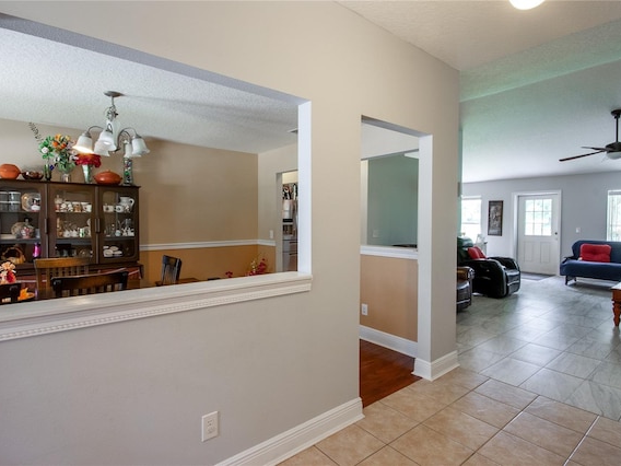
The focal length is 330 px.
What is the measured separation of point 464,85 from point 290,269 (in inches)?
145

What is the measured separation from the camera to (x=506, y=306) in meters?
5.18

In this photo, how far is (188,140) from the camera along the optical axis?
4.53m

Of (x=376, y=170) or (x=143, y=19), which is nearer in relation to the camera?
(x=143, y=19)

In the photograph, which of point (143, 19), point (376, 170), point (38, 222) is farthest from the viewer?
point (376, 170)

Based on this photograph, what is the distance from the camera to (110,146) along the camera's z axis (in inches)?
107

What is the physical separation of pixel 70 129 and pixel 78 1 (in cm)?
348

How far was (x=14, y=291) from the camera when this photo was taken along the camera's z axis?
5.58 feet

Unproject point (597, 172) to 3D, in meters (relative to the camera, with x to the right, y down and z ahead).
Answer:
(6.50, -1.38, 7.76)

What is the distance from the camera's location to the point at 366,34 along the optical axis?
2163mm

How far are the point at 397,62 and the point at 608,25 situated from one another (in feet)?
4.77

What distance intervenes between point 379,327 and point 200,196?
3221 millimetres

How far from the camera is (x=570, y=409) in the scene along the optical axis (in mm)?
2349

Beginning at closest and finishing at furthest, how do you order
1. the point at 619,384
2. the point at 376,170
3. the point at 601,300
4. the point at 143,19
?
the point at 143,19 < the point at 619,384 < the point at 376,170 < the point at 601,300

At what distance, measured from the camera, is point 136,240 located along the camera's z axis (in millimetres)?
4019

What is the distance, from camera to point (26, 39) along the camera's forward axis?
6.27 ft

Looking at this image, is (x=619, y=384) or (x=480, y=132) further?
(x=480, y=132)

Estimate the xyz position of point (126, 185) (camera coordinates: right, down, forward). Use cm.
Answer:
(-227, -58, 392)

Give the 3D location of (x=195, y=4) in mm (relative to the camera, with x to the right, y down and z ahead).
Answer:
(-511, -1005, 1419)

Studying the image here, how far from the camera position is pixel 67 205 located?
355 cm

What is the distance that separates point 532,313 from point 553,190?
506cm

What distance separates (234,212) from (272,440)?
399 centimetres

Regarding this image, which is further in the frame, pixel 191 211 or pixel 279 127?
pixel 191 211
